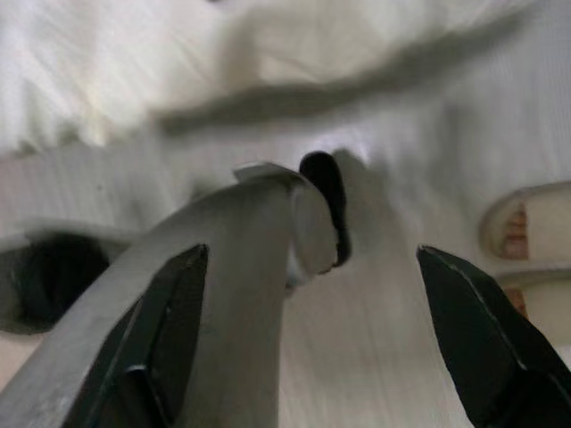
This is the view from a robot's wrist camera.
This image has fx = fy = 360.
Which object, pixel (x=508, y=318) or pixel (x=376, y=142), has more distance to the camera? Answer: pixel (x=376, y=142)
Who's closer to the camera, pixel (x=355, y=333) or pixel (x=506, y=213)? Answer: pixel (x=506, y=213)
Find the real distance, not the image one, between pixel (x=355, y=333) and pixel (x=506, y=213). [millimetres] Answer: 306 millimetres
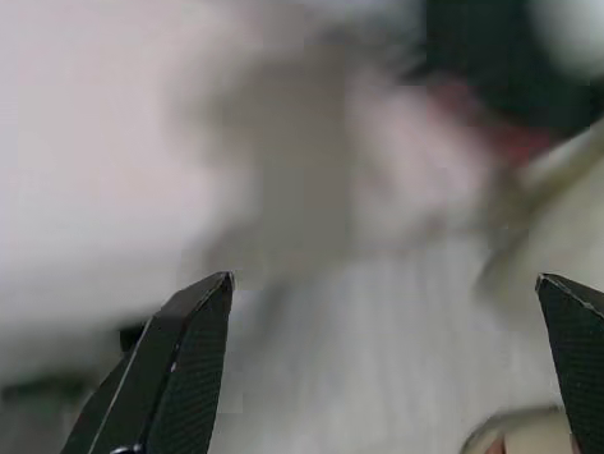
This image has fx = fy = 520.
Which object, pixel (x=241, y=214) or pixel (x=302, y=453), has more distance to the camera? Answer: pixel (x=302, y=453)
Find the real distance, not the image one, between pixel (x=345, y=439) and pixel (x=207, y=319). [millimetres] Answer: 658 millimetres
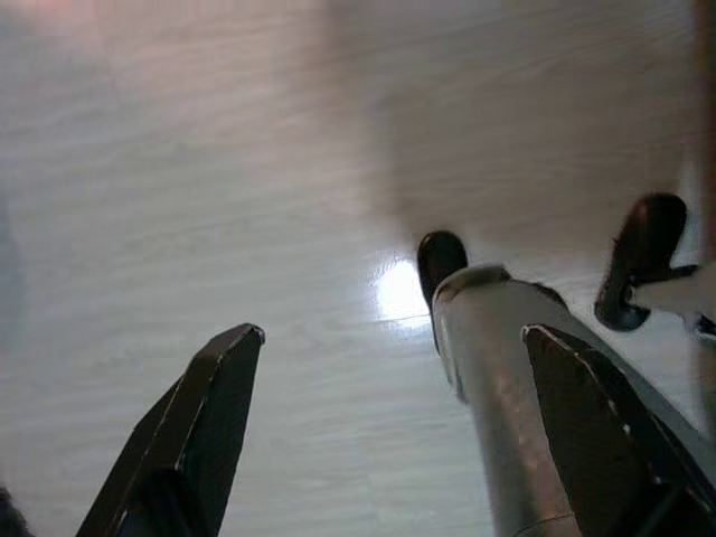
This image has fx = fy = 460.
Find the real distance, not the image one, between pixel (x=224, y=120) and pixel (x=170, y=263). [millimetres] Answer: 206 millimetres
